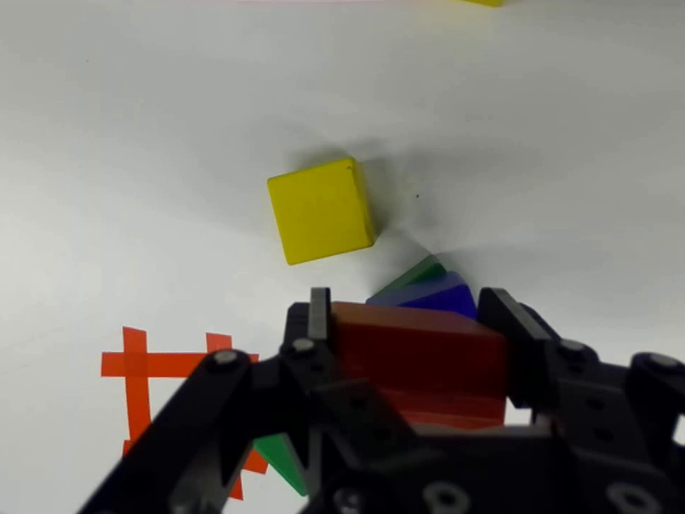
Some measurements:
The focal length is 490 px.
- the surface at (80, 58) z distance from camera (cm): 32.2
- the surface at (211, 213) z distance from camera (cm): 32.2
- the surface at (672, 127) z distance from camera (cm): 28.4
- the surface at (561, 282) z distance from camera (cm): 30.0
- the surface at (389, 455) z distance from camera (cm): 8.0
